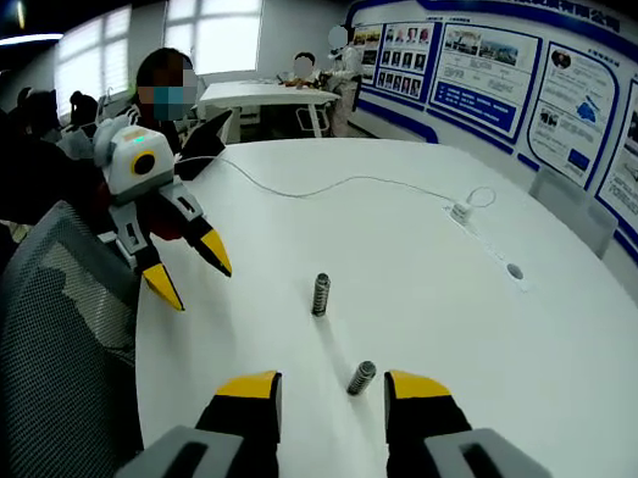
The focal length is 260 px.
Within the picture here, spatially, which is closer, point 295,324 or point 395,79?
point 295,324

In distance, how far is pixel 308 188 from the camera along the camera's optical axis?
1.715ft

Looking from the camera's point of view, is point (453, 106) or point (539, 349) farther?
point (453, 106)

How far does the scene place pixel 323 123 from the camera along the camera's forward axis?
237.6 centimetres

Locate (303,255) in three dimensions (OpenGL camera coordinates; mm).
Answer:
(-22, -23, -362)

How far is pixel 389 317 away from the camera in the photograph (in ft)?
0.943

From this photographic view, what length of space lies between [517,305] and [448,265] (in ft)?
0.461

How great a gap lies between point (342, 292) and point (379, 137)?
3.573 meters

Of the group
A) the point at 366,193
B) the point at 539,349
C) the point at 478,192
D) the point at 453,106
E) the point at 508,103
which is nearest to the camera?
the point at 539,349

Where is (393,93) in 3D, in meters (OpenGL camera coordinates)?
(0.952, 1.953, -2.928)

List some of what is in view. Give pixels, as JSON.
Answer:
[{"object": "mesh chair", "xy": [62, 318]}]

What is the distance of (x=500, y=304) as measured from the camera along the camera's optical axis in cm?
31.2

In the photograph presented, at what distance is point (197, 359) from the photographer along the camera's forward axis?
0.223 metres

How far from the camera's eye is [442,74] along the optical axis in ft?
6.896

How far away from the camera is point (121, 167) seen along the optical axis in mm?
174

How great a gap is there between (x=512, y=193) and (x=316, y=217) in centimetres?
74.2

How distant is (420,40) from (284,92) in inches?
71.88

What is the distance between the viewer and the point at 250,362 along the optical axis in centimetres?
23.0
